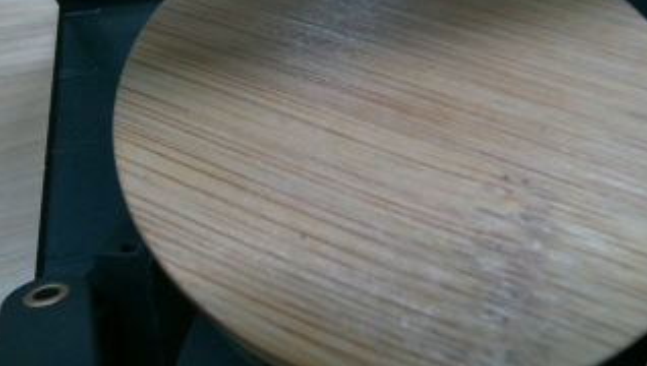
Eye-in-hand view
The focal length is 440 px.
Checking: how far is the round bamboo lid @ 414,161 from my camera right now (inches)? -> The distance between the lens and the round bamboo lid @ 414,161 is 2.5 inches.
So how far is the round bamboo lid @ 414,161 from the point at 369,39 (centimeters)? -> The direct distance between the round bamboo lid @ 414,161 and the point at 369,39 works out to 2.4 centimeters.
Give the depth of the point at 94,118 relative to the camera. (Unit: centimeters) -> Looking through the camera, the point at 94,118 is about 17.9 centimeters away.
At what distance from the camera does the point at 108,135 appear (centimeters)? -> The point at 108,135 appears at a camera distance of 17.5 centimeters.
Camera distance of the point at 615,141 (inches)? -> Along the camera's viewing axis, the point at 615,141 is 2.5 inches out.
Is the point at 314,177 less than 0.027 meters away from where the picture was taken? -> no
